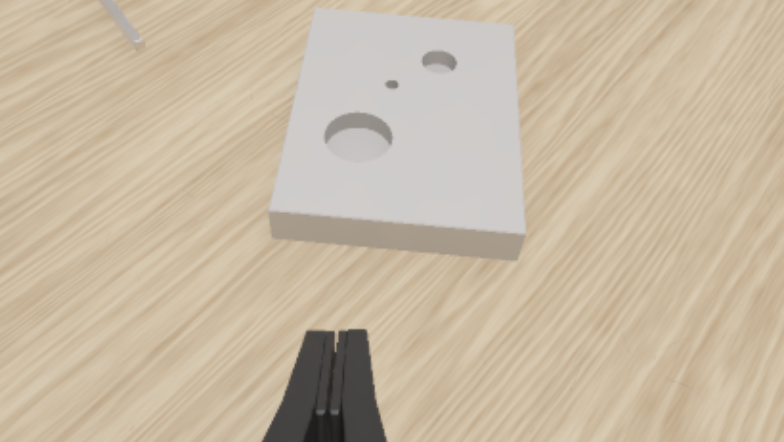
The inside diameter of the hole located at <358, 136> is 26 millimeters.
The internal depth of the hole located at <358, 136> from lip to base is 9 millimeters.
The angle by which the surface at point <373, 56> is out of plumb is 90 deg.
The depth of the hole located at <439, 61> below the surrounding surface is 8 millimeters.
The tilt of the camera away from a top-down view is 37 deg.
